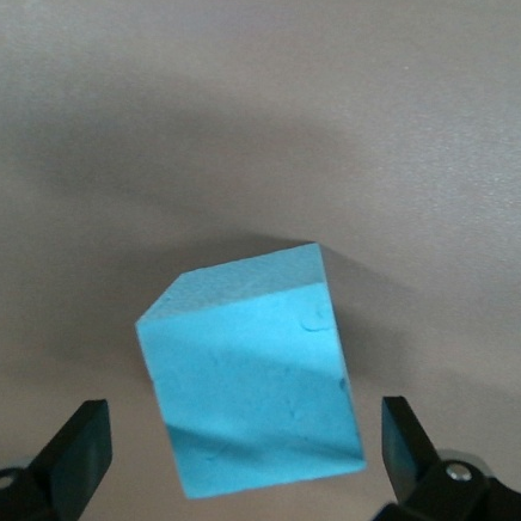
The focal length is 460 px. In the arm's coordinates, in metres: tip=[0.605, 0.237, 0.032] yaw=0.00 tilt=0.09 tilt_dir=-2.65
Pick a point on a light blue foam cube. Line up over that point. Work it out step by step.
Light blue foam cube: at (252, 366)
Where the gripper would land: (247, 404)
Gap right in the image: about 0.006 m
Gap up in the image: about 0.028 m
Image right, in the arm's axes = (cos(yaw), sin(yaw)) = (cos(0.00), sin(0.00)) = (1.000, 0.000)
Image up, in the arm's axes = (-sin(yaw), cos(yaw)) = (0.000, 1.000)
Move = gap right * image right + gap up * image up = 0.006 * (1.000, 0.000) + 0.028 * (0.000, 1.000) = (0.006, 0.028) m
Goal = tip + move = (0.605, 0.237) + (0.006, 0.028) = (0.611, 0.265) m
Distance to move = sqrt(0.006^2 + 0.028^2) = 0.029 m
Already lined up (within 0.02 m)? 0.029 >= 0.02, so no
